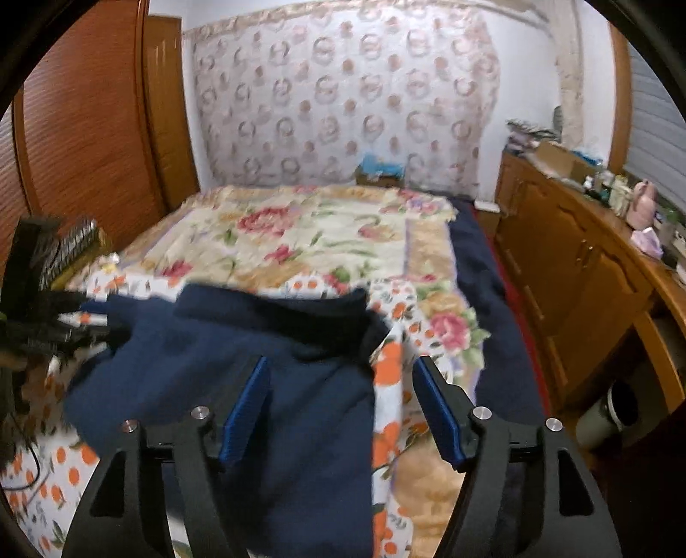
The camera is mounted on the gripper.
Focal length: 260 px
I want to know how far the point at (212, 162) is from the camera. About 190.2cm.
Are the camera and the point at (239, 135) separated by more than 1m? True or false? True.
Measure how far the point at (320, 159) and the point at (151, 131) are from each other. Close to 121.0cm.
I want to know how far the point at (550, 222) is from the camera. 102.2cm, roughly.
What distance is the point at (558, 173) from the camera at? Depth: 97.9cm.
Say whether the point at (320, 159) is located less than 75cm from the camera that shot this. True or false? False.
